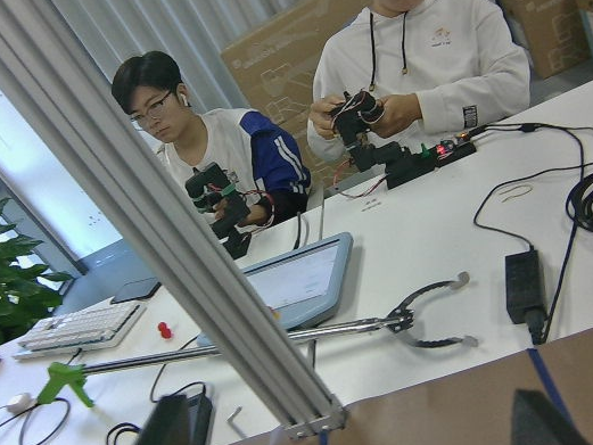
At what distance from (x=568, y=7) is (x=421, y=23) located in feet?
5.642

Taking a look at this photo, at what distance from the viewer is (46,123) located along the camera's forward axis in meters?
0.419

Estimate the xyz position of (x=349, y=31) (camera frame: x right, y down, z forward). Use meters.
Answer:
(0.146, -0.521, 1.431)

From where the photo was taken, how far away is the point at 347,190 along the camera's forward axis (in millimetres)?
1217

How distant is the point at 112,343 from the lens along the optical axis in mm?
1176

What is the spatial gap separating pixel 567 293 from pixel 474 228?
22.4 cm

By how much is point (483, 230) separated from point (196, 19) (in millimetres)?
2733

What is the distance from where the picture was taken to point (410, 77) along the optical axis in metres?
1.340

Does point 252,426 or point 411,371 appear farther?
point 252,426

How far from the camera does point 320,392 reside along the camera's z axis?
55.8cm

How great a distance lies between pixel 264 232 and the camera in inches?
49.40

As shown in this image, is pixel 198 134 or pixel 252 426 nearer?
pixel 252 426

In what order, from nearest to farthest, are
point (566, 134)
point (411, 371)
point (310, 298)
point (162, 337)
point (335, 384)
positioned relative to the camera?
point (411, 371), point (335, 384), point (310, 298), point (566, 134), point (162, 337)

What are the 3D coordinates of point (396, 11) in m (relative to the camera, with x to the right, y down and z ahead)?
(0.256, -0.540, 1.341)

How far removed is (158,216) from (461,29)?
1133mm

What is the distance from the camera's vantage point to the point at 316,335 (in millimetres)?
809

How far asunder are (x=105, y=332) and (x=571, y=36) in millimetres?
2638

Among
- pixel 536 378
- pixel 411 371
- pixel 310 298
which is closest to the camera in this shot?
pixel 536 378

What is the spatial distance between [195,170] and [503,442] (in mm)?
1198

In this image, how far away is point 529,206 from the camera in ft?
2.742

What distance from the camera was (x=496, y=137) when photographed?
106.3 cm

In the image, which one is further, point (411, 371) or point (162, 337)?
point (162, 337)

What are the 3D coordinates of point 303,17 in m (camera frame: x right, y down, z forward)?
(0.035, -1.047, 2.687)
